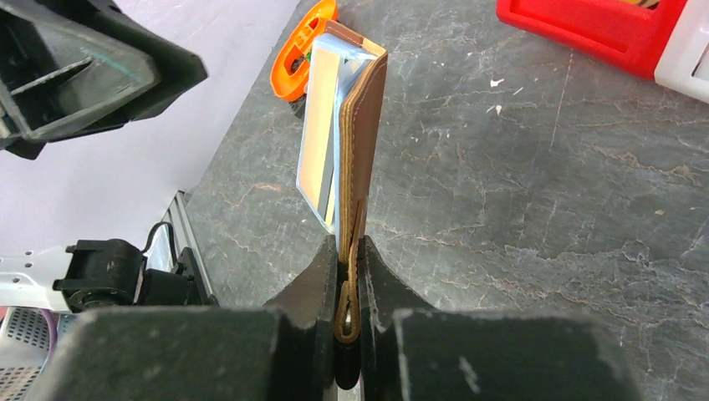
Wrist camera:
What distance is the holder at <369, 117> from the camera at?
Approx. 119 millimeters
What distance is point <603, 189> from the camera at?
Approx. 196 millimeters
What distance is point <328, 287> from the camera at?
Approx. 91 millimeters
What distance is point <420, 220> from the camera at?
Approx. 277 millimeters
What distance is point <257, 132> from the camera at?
Approx. 566 millimeters
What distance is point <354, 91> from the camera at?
Approx. 109 millimeters
